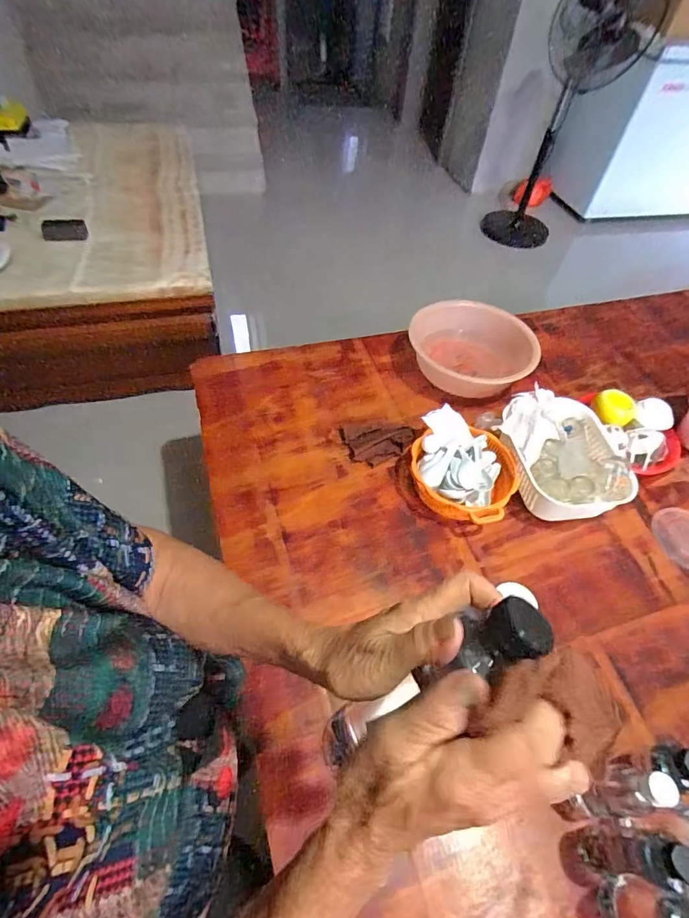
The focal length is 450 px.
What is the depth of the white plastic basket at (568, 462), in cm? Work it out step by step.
Endpoints: (536, 386), (594, 518)
Actual size ~ 31.2 cm
Apparent size = sqrt((594 - 536)**2 + (518 - 386)**2) = 144 px
Distance = focal length * actual size / apparent size = 450 * 31.2 / 144 = 97.5 cm
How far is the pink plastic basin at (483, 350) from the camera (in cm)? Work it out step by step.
Endpoints: (411, 346), (540, 347)
Actual size ~ 34.6 cm
Apparent size = sqrt((540 - 411)**2 + (347 - 346)**2) = 129 px
Distance = focal length * actual size / apparent size = 450 * 34.6 / 129 = 120.7 cm
